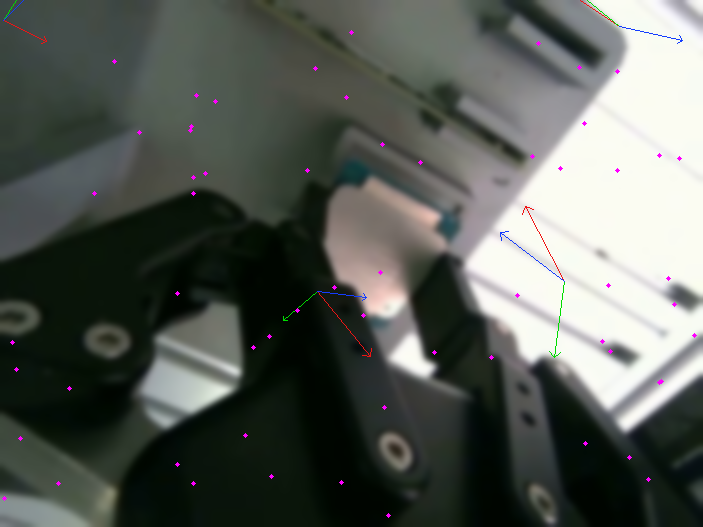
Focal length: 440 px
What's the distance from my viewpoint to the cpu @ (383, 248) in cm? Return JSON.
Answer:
{"value_cm": 14.4}
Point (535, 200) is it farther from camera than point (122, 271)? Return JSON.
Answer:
{"value": true}
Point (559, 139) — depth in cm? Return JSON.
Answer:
{"value_cm": 16.4}
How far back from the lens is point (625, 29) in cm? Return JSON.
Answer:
{"value_cm": 15.3}
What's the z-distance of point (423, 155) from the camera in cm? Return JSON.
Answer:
{"value_cm": 16.7}
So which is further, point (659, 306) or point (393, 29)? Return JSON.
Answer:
{"value": "point (659, 306)"}
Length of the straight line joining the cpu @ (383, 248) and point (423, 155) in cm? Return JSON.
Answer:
{"value_cm": 4.7}
